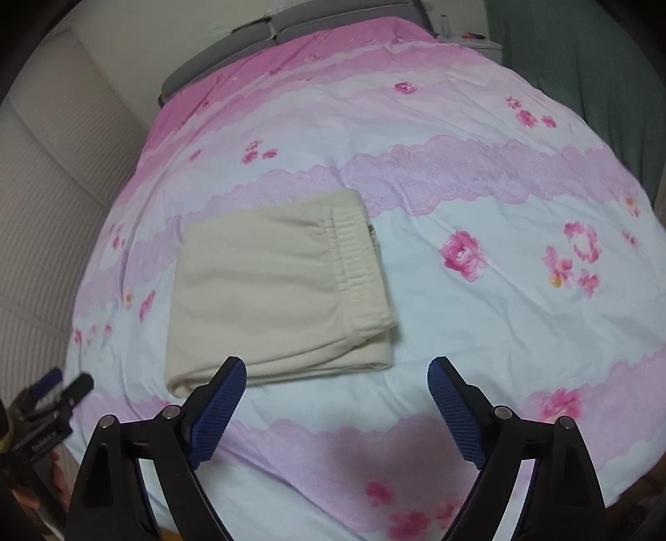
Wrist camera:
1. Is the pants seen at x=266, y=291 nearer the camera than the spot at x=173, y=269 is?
yes
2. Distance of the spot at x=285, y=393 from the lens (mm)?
approx. 276 mm
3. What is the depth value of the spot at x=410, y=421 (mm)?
approx. 229 mm
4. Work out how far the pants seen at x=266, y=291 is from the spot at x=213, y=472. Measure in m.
approx. 0.261 m
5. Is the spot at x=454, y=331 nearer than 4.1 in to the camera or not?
no
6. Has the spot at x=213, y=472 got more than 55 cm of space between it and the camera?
no
